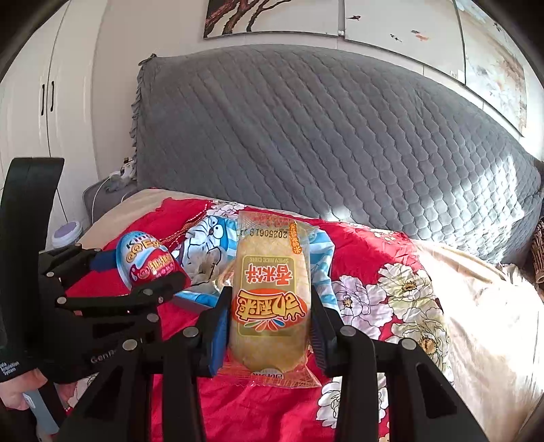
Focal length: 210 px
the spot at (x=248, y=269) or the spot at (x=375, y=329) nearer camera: The spot at (x=248, y=269)
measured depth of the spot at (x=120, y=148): 994 mm
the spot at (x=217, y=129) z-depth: 610 mm
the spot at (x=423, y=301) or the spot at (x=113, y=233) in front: The spot at (x=423, y=301)
